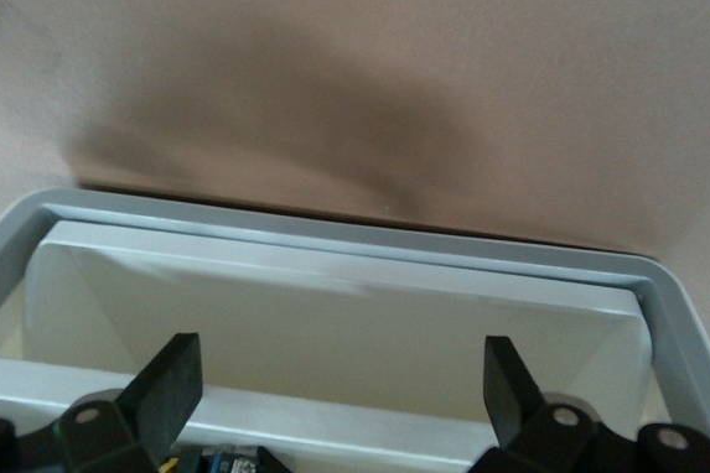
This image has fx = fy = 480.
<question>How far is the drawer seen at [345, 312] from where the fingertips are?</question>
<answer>5 cm</answer>
